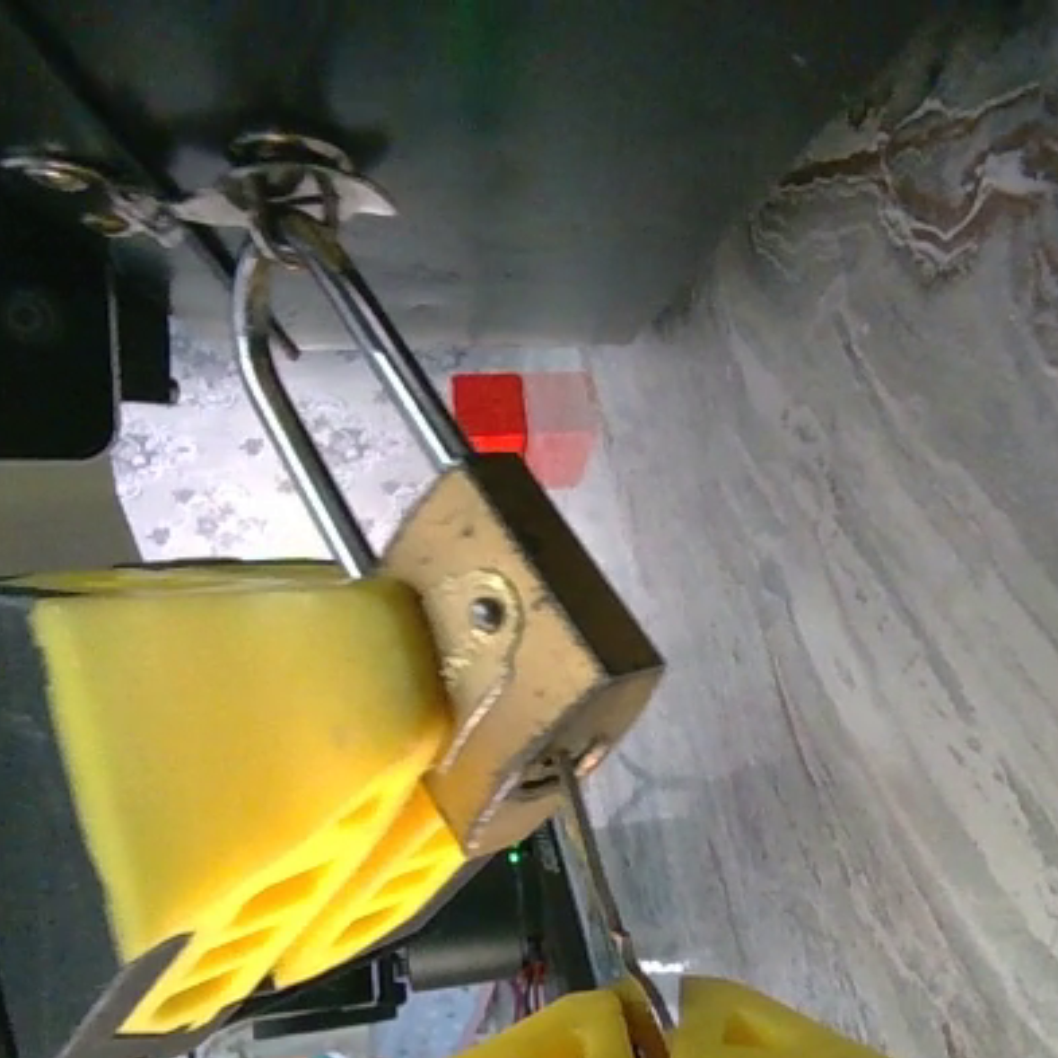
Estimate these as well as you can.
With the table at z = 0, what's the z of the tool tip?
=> 3.9 cm
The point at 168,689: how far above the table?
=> 7.8 cm
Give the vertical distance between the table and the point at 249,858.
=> 7.2 cm
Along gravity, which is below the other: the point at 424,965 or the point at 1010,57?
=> the point at 1010,57
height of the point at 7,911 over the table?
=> 10.1 cm
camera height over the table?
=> 5.6 cm
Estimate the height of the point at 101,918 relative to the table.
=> 8.7 cm
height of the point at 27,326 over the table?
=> 10.7 cm
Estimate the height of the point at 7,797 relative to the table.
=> 9.8 cm
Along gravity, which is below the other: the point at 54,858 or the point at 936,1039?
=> the point at 936,1039
